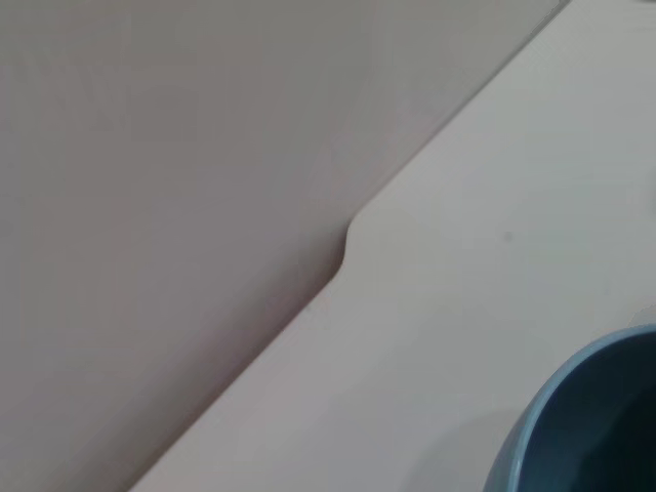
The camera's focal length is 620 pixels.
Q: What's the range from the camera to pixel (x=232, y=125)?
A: about 0.316 m
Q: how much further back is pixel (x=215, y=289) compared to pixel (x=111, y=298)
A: about 0.057 m
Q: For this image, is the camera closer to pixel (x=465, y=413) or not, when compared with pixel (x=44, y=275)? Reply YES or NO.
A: NO
